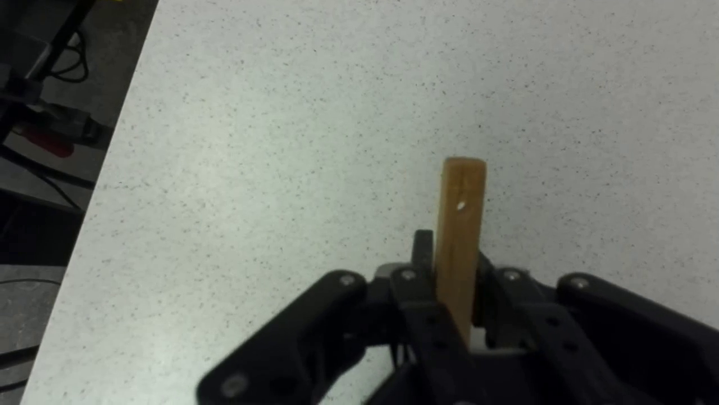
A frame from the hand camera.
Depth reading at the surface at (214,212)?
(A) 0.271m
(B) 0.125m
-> A
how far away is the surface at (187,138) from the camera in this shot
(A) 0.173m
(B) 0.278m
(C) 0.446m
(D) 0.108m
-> B
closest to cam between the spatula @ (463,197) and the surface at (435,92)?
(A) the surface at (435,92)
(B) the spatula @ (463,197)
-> B
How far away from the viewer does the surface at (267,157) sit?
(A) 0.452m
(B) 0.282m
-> B
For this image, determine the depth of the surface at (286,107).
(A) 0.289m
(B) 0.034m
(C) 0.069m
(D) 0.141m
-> A
